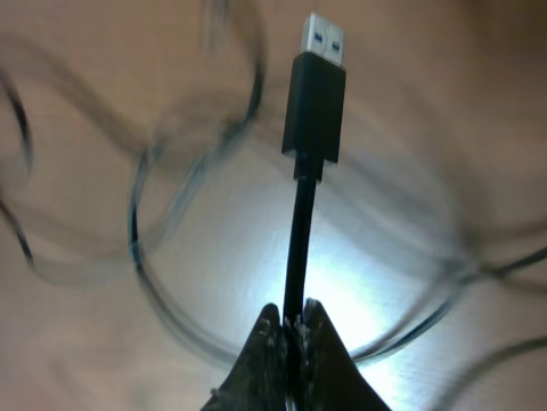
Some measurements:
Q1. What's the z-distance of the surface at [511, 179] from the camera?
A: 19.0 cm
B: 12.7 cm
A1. A

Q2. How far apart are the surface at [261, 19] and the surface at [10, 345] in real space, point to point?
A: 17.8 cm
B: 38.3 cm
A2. B

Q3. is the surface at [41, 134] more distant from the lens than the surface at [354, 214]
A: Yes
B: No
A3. A

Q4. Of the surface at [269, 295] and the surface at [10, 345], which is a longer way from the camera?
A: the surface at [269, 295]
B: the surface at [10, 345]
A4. B

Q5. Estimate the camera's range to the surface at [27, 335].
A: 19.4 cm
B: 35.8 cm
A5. B

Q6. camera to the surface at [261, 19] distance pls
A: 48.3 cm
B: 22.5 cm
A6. B

